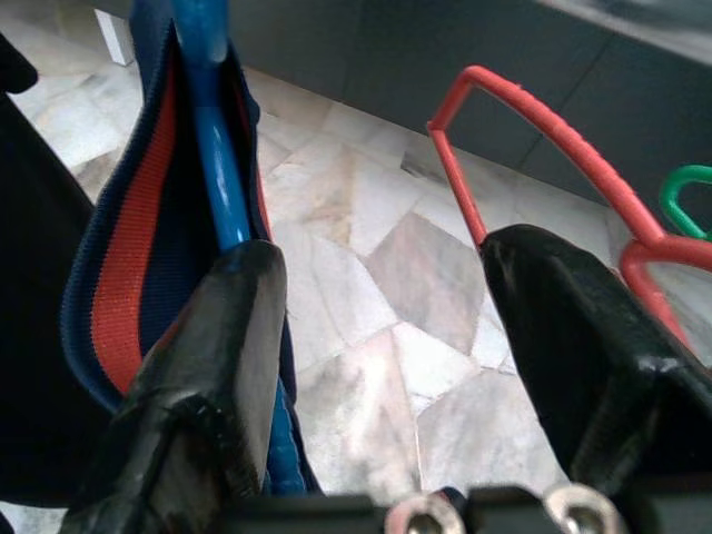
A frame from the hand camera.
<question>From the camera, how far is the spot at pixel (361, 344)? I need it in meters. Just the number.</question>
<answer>0.924</answer>
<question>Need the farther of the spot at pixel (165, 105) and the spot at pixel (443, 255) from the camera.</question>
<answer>spot at pixel (443, 255)</answer>
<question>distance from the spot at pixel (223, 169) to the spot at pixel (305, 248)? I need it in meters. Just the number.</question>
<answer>0.904</answer>
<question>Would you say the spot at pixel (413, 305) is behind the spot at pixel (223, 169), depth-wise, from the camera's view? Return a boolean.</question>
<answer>True</answer>
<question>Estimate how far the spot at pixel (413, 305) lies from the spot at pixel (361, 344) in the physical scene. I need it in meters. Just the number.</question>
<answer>0.149</answer>
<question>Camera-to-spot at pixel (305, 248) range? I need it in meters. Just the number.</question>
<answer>1.018</answer>
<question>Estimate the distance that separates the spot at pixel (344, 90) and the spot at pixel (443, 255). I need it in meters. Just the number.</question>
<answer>0.428</answer>
